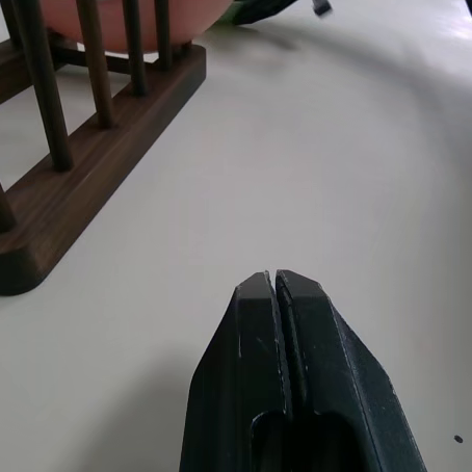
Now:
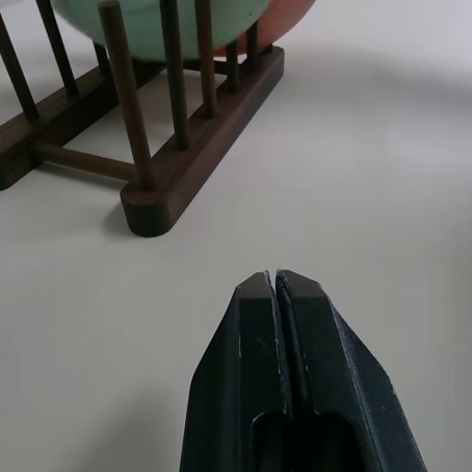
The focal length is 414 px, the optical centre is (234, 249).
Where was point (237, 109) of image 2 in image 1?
[143, 118]
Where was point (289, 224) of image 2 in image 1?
[205, 269]
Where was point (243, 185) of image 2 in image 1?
[148, 216]
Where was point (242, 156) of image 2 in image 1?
[150, 177]
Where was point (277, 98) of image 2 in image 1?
[196, 105]
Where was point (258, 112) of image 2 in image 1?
[173, 122]
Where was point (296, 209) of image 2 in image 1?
[215, 248]
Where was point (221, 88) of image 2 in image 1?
[124, 92]
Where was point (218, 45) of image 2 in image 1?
[115, 36]
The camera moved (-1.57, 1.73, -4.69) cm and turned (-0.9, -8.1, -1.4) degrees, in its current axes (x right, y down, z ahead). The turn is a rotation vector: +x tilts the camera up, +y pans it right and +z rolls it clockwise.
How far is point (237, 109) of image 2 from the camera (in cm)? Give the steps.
Match in image 1: (143, 118)
Lens distortion: small
With the camera's turn undone = (143, 118) rotated by (0.9, 8.1, 1.4) degrees = (206, 112)
Parallax in x = 206 - 237 = -31 px
Pixels from centre = 206 - 234 = -28 px
Depth = (focal length · move right - pixels from centre · move ahead) / parallax = (414 · (-1.57) - (-28) · (-4.69)) / (-31) = (-649.98 - 131.32) / (-31) = -781.3 / (-31) = 25.2 cm
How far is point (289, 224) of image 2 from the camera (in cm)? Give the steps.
Match in image 1: (205, 269)
Lens distortion: small
With the camera's turn undone = (205, 269) rotated by (0.9, 8.1, 1.4) degrees = (263, 262)
Parallax in y = 262 - 224 = 38 px
Pixels from centre = 262 - 249 = 13 px
Depth = (focal length · move down - pixels from centre · move ahead) / parallax = (414 · 1.73 - 13 · (-4.69)) / 38 = (716.22 - (-60.97)) / 38 = 777.19 / 38 = 20.5 cm
